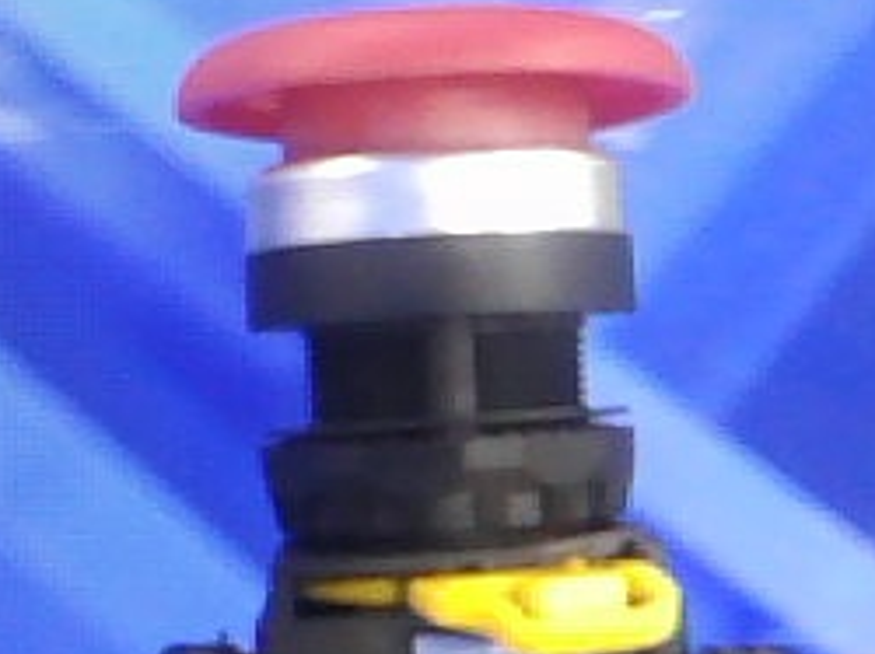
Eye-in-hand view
In the real world, how long is the red-capped button (meters)? 0.033 metres
